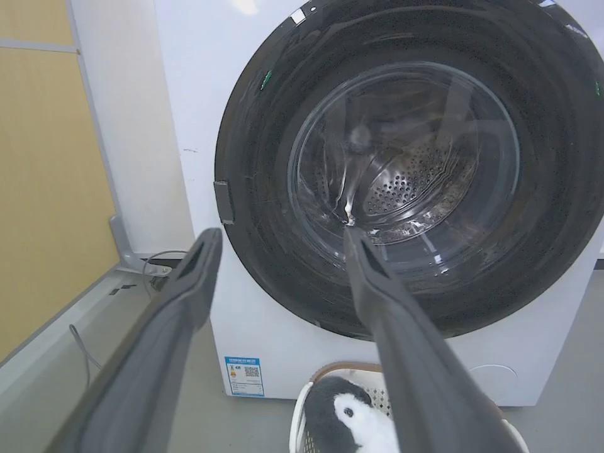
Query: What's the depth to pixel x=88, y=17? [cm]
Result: 80.9 cm or so.
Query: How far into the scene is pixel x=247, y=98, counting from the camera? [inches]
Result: 14.3 in or so.
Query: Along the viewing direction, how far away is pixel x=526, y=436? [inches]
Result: Its depth is about 22.1 in.
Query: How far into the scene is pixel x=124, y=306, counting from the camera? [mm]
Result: It's roughly 988 mm from the lens.
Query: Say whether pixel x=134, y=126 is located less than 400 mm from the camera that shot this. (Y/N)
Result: N.
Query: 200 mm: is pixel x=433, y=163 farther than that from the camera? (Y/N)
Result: Y.
